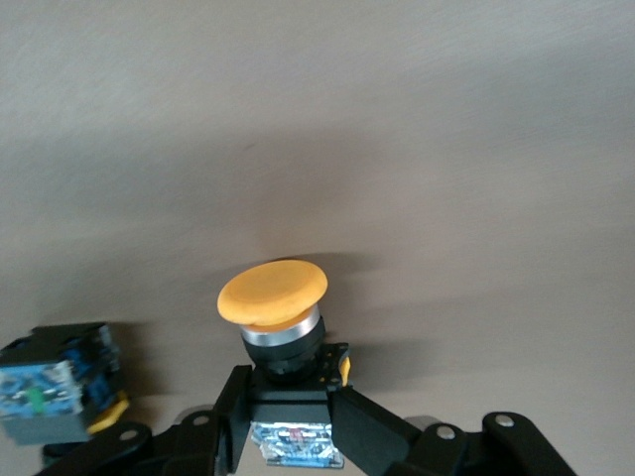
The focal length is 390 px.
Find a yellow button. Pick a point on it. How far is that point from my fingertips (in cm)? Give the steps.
Where the fingertips would meet: at (296, 387), depth ~ 16.4 cm
Yellow button: at (274, 292), depth ~ 12.9 cm
Ahead = object depth - fingertip depth = 12.9 - 16.4 = -3.5 cm
Right of the fingertips ~ -0.5 cm
Down from the fingertips ~ -4.6 cm
Total distance = sqrt(ahead**2 + right**2 + down**2) = sqrt((-3.5)**2 + (-0.5)**2 + (-4.6)**2) = 5.8 cm
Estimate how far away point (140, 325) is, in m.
0.167
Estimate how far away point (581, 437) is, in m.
0.183
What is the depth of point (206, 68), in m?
0.130
